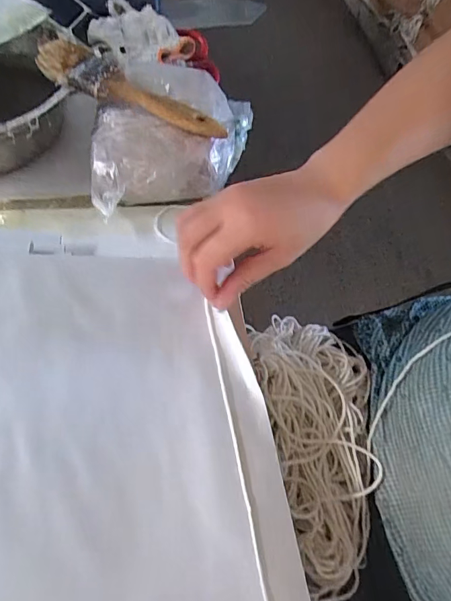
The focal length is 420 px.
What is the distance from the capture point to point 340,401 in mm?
370

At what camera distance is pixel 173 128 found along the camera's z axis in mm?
389

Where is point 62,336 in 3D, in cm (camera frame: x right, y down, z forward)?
(-11.8, 2.6, 30.5)

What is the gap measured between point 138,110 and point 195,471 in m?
0.31

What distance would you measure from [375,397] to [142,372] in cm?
20.1

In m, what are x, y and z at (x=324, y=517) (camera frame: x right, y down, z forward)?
(0.076, 0.169, 0.330)

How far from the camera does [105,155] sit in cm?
37.5

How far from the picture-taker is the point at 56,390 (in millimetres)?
288

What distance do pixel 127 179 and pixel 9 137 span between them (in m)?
0.11

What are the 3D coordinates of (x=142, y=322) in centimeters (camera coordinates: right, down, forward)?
(-6.5, 1.7, 32.6)

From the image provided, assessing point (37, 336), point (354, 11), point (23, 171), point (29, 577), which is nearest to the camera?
point (29, 577)

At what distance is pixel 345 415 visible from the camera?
0.35m

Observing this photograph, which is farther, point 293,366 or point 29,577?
point 293,366

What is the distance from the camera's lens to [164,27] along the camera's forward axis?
19.72 inches

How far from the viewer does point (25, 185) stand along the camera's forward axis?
1.359 ft

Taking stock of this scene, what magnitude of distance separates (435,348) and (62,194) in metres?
0.37

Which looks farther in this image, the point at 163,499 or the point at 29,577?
the point at 163,499

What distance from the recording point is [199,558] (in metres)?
0.25

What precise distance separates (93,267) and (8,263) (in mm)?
61

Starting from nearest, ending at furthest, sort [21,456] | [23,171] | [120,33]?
[21,456] → [23,171] → [120,33]

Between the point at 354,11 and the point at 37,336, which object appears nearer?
the point at 37,336

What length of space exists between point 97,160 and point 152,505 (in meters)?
0.29

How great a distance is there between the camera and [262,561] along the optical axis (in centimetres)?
25.8
